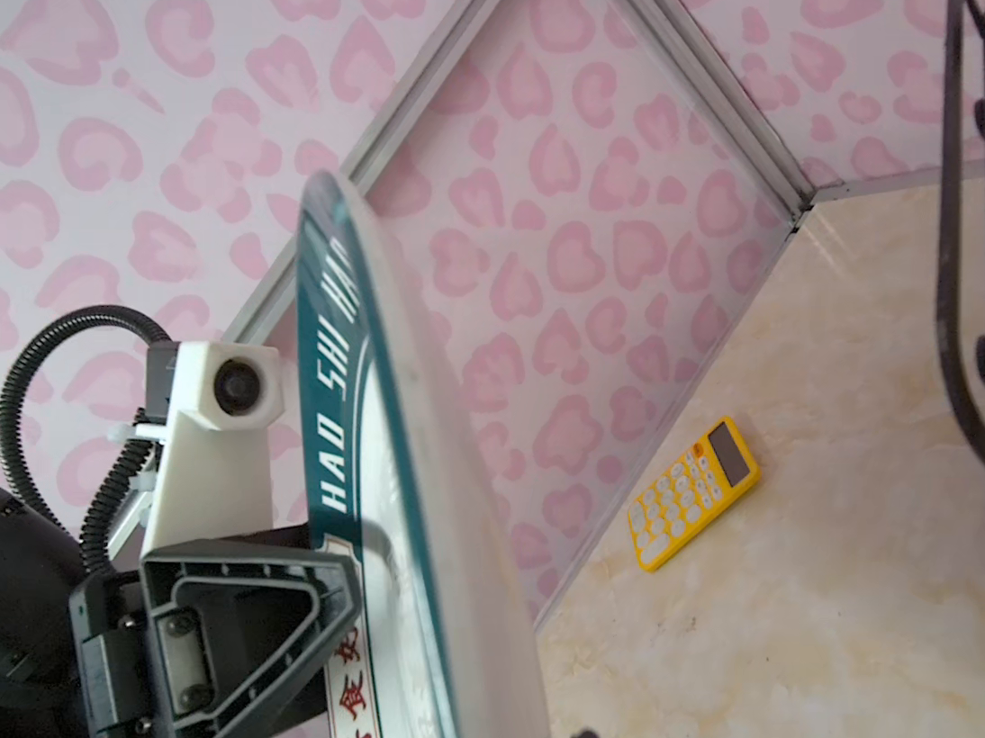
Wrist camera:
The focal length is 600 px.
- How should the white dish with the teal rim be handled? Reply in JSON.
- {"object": "white dish with teal rim", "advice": "Hold it firmly by the rim and set it down gently."}
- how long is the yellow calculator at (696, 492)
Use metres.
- About 0.137 m
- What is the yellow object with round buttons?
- A calculator
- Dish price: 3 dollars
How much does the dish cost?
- The dish costs 3 dollars.
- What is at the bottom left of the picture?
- It is part of a robotic gripper.
